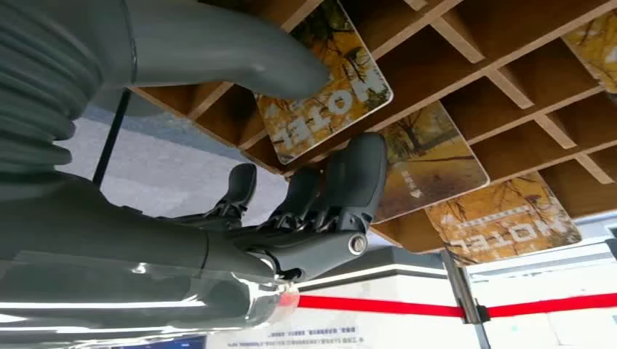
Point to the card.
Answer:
(330,95)

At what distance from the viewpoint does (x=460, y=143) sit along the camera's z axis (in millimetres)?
150
